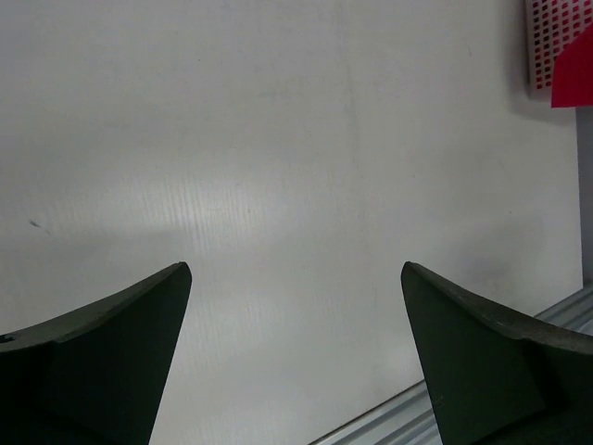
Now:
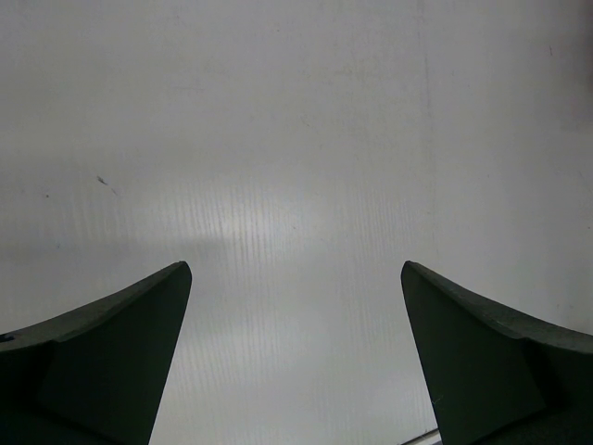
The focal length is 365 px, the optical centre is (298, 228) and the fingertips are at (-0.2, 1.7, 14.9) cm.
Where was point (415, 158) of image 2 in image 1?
[342, 163]
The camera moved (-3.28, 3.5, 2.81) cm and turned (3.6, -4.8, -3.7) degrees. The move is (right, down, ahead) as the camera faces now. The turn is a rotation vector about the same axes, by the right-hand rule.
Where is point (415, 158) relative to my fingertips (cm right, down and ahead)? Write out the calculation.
In image 1: (342, 163)
Lens distortion: small
Corrected for the turn = (342, 163) rotated by (-3.6, 4.8, 3.7) degrees = (376, 190)
Disparity in x = 376 - 415 = -39 px
Pixels from centre = 376 - 298 = 78 px
Depth = (focal length * move right - pixels from centre * move ahead) / disparity = (365 * (-3.28) - 78 * 2.81) / (-39) = (-1197.2 - 219.18) / (-39) = -1416.38 / (-39) = 36.3 cm
Right of the camera = (x - centre x) * depth / focal length = (415 - 298) * 36.3 / 365 = 11.6 cm
Down from the camera = (y - centre y) * depth / focal length = (158 - 228) * 36.3 / 365 = -7.0 cm
Offset = (right, down, depth) - fingertips = (11.6, -7.0, 36.3) - (-0.2, 1.7, 14.9) = (11.8, -8.7, 21.4) cm
If I closed now, would that point be between the fingertips? no
